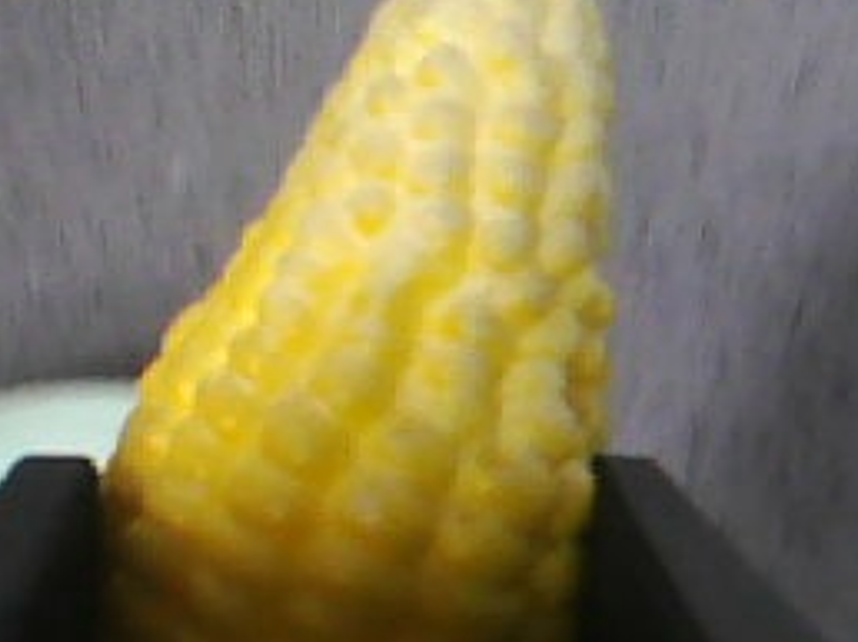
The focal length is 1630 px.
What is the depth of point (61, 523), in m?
0.102
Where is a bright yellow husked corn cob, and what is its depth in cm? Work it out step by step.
Location: (347, 477)
Edge pixels: (122, 440), (586, 506)
Size in the image = sqrt((586 - 122)^2 + (506 - 440)^2) = 469 px
Real size: about 3.2 cm
Distance = focal length * real size / size in the image = 1630 * 3.2 / 469 = 11.1 cm
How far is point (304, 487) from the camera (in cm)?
10.4
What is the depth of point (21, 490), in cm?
10.7
